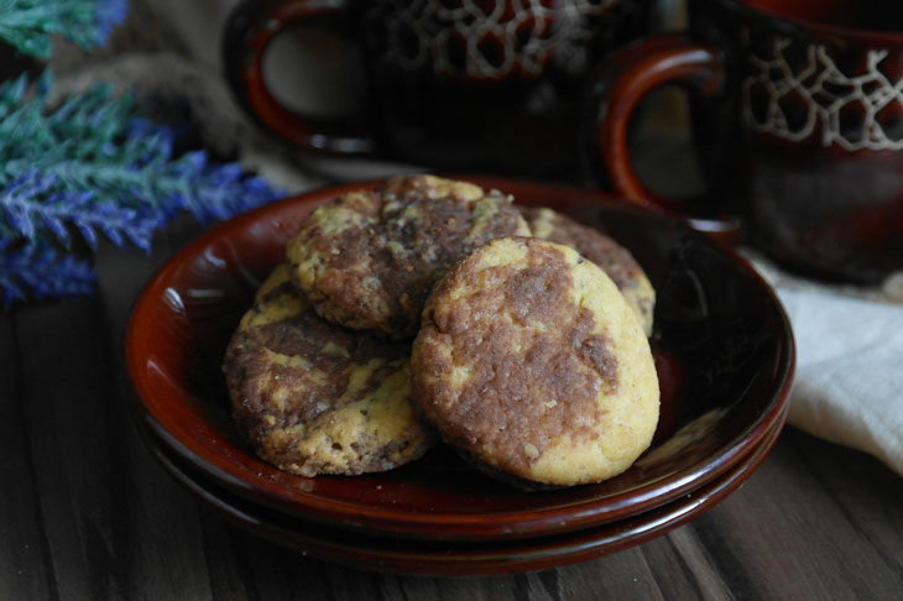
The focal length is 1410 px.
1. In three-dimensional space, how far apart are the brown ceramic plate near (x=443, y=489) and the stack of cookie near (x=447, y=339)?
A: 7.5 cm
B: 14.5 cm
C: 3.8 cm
C
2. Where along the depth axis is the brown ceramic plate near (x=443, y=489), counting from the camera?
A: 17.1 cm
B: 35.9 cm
B
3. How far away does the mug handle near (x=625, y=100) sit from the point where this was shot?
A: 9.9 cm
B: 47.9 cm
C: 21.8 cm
B
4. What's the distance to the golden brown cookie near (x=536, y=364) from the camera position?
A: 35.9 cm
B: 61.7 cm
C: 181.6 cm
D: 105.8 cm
A
